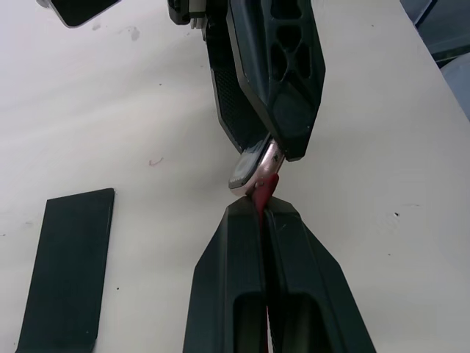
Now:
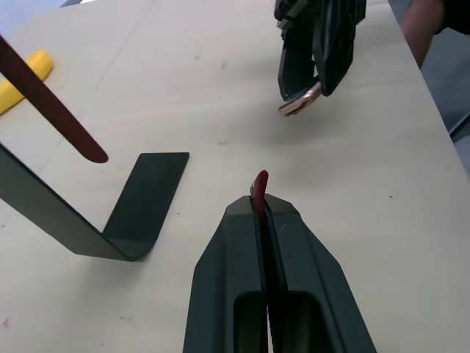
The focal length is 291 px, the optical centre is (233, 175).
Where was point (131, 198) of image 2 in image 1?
[48, 273]
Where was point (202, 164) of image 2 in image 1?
[134, 202]
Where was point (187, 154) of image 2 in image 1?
[111, 190]
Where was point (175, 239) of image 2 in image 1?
[119, 330]
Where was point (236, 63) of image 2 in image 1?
[151, 31]
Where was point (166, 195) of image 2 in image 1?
[94, 263]
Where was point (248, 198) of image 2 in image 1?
on the gripper
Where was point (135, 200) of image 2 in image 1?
[54, 276]
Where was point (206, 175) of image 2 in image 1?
[143, 219]
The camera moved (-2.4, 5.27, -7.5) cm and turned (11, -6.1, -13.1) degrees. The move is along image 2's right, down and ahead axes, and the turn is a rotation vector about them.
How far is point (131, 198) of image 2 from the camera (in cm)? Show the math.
In image 1: (48, 273)
Lens distortion: small
Corrected for the turn = (48, 273) rotated by (-11, 6.1, 13.1) degrees = (54, 288)
Shift in y = 288 − 198 = 90 px
Pixels from centre = 288 − 175 = 113 px
Depth = (focal length × move down − pixels from centre × move ahead) / shift = (291 × 5.27 − 113 × (-7.5)) / 90 = (1533.57 − (-847.5)) / 90 = 2381.07 / 90 = 26.5 cm
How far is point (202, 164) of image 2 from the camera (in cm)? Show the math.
In image 1: (134, 202)
Lens distortion: small
Corrected for the turn = (134, 202) rotated by (-11, 6.1, 13.1) degrees = (155, 238)
Shift in y = 238 − 164 = 74 px
Pixels from centre = 238 − 175 = 63 px
Depth = (focal length × move down − pixels from centre × move ahead) / shift = (291 × 5.27 − 63 × (-7.5)) / 74 = (1533.57 − (-472.5)) / 74 = 2006.07 / 74 = 27.1 cm
